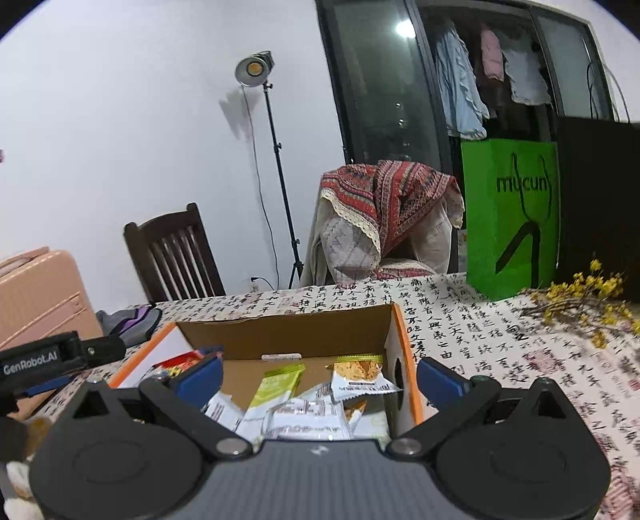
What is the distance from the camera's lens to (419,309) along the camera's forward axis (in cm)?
48.3

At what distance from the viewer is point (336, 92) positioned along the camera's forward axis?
1.60 meters

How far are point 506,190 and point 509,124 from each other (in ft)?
9.76

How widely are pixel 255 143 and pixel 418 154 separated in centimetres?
103.6

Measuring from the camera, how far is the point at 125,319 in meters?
0.57

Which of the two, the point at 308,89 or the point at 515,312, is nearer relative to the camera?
the point at 515,312

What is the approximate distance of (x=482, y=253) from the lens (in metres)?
0.47

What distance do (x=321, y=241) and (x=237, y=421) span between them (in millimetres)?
976

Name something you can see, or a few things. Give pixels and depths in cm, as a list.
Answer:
- worktop (500, 360): 32.1 cm

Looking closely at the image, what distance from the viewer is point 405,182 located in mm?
991

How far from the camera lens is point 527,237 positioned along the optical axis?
0.42m

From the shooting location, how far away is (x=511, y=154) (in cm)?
36.5

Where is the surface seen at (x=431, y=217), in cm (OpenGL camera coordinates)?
(42.9, 28.1, -108.1)

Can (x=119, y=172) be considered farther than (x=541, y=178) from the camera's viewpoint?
Yes

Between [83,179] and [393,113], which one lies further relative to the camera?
[393,113]

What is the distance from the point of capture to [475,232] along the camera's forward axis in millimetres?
473

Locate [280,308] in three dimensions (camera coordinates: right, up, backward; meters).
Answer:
(-0.081, -0.037, -0.585)

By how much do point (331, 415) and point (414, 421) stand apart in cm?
6.8
